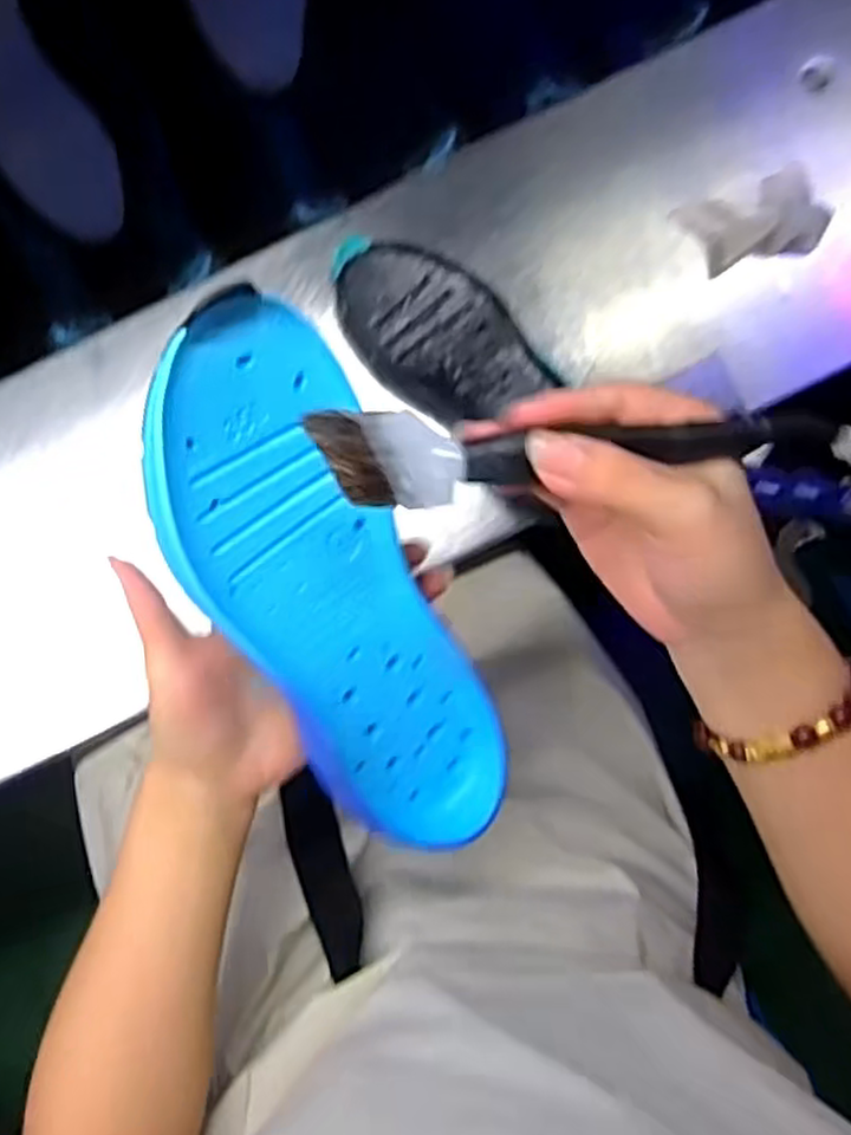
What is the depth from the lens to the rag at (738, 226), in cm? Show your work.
Edge pixels: (705, 258), (832, 210)
Real span parallel to the image plane: about 8.6 cm
Apparent span = sqrt((832 - 705)^2 + (258 - 210)^2) = 136 px
Focal length: about 860 px
Depth = focal length * real span / apparent span = 860 * 8.6 / 136 = 54.4 cm
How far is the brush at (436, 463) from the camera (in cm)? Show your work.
Edge pixels: (304, 432), (839, 432)
Real span parallel to the image plane: about 17.9 cm
Apparent span = 839 - 304 = 535 px
Depth = focal length * real span / apparent span = 860 * 17.9 / 535 = 28.8 cm
